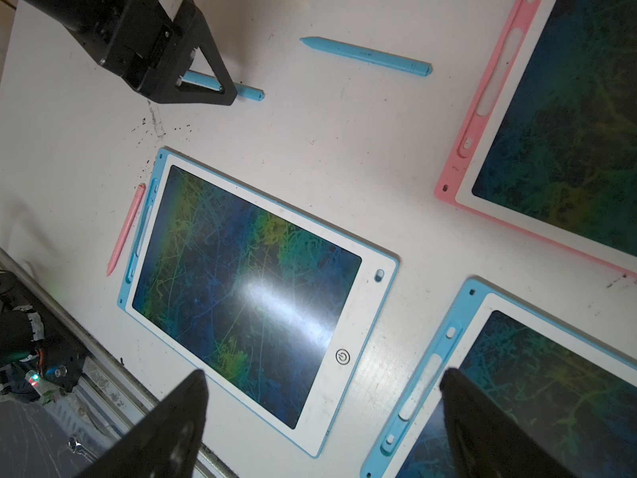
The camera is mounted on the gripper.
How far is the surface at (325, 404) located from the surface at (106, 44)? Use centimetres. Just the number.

31.1

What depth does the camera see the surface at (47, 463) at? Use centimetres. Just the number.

39.5

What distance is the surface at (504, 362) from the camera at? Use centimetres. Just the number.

19.8

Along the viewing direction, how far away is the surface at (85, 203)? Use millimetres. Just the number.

354

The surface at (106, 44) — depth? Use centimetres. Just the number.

18.0

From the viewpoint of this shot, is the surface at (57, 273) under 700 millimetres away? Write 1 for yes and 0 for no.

1

